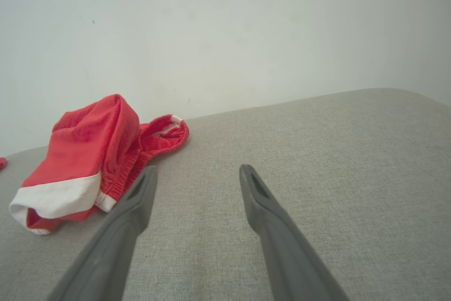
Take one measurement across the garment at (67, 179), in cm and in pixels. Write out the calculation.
Real size ≈ 16.7 cm
Edges: (19, 222), (137, 117)
Apparent size = √((137 − 19)² + (222 − 117)²) = 158 px
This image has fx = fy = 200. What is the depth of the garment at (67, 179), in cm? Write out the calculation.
Distance = focal length × real size / apparent size = 200 × 16.7 / 158 = 21.1 cm
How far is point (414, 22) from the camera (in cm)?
44.4
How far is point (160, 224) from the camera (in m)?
0.21
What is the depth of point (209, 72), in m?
0.55
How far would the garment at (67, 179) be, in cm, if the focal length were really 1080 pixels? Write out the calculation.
Distance = focal length × real size / apparent size = 1080 × 16.7 / 158 = 114.2 cm
